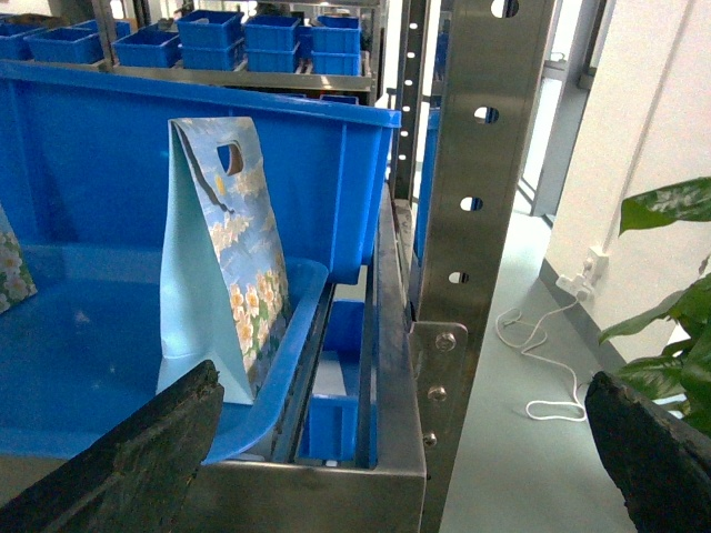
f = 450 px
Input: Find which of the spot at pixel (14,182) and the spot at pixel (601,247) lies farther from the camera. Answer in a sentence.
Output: Of the two, the spot at pixel (14,182) and the spot at pixel (601,247), the farther is the spot at pixel (601,247).
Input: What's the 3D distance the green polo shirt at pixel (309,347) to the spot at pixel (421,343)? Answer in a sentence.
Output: I can't see the green polo shirt here.
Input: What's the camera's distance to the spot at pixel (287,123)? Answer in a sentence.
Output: The camera is separated from the spot at pixel (287,123) by 38.0 cm.
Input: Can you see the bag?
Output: Yes.
